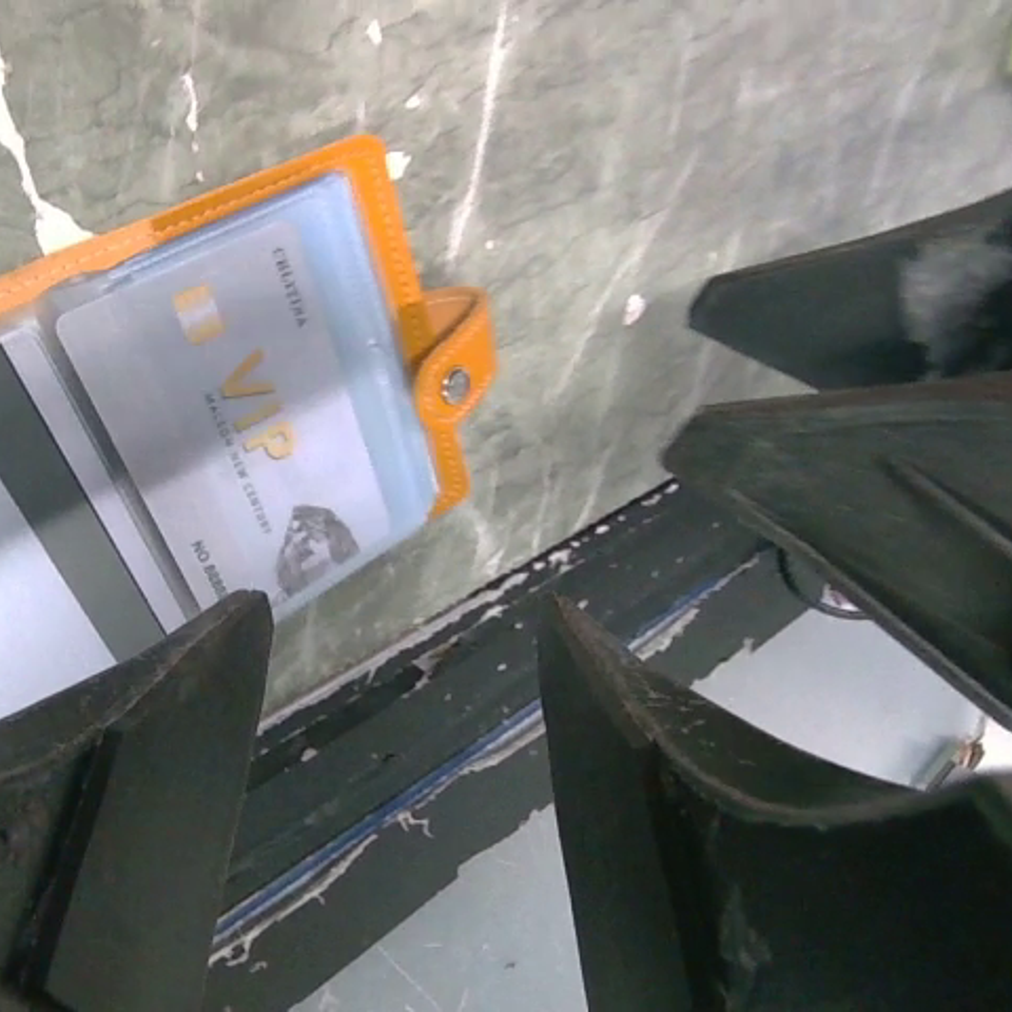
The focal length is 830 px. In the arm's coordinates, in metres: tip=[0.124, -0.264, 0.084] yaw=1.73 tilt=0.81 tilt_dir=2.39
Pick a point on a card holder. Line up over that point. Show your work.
Card holder: at (209, 401)
Going straight down, the gripper lands at: (264, 505)
Offset right in the image ≈ -0.011 m
Offset up in the image ≈ 0.027 m
Image right, in the arm's axes = (cos(yaw), sin(yaw)) = (cos(1.73), sin(1.73)) = (-0.159, 0.987)
Image up, in the arm's axes = (-sin(yaw), cos(yaw)) = (-0.987, -0.159)
Move = offset right × image right + offset up × image up = -0.011 × (-0.159, 0.987) + 0.027 × (-0.987, -0.159) = (-0.025, -0.015) m
Target = tip + move = (0.124, -0.264) + (-0.025, -0.015) = (0.099, -0.279) m
Distance to move = √((-0.025)² + (-0.015)²) = 0.029 m
Lined up already (within 0.02 m)? 0.029 ≥ 0.02, so no
